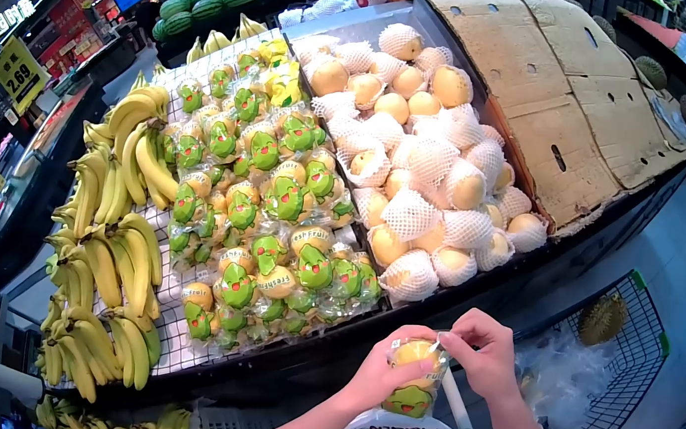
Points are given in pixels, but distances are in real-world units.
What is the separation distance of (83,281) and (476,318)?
0.948 meters

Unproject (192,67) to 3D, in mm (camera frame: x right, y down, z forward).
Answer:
(-476, -488, 824)

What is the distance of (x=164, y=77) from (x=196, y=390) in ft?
3.487

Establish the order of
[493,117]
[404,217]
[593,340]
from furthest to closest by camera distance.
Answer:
[593,340], [493,117], [404,217]

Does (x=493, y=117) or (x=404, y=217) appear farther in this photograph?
(x=493, y=117)

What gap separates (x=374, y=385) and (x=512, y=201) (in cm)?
51.9

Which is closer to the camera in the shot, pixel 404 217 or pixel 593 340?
pixel 404 217

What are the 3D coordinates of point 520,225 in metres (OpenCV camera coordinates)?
(0.392, 0.018, 0.594)

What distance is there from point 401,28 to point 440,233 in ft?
1.746

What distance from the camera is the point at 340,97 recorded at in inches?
26.84

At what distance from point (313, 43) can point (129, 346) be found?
0.906 meters

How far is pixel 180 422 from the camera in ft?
2.277

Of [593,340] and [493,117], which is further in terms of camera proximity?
[593,340]

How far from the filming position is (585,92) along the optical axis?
2.563 ft

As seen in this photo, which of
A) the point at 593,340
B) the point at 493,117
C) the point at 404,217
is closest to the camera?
the point at 404,217

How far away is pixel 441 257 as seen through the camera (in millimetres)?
591

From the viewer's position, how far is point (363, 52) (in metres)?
0.690

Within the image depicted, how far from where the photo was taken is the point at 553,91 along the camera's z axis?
777 millimetres

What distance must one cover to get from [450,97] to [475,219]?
31.1 cm

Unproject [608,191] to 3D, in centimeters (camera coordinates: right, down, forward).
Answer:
(81.2, -9.1, 67.1)

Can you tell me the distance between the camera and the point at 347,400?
32.8 centimetres

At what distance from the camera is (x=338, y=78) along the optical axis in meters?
0.683

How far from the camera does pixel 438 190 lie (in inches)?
24.73
